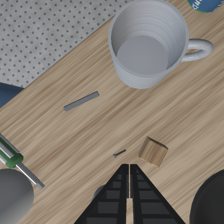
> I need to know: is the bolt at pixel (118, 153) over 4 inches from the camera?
yes
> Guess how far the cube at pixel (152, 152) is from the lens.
8.6 inches
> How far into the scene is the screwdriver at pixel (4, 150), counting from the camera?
9.5 inches
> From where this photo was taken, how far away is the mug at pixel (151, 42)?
9.5 inches
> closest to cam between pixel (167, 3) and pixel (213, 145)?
pixel (167, 3)
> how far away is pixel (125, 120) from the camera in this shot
9.8 inches
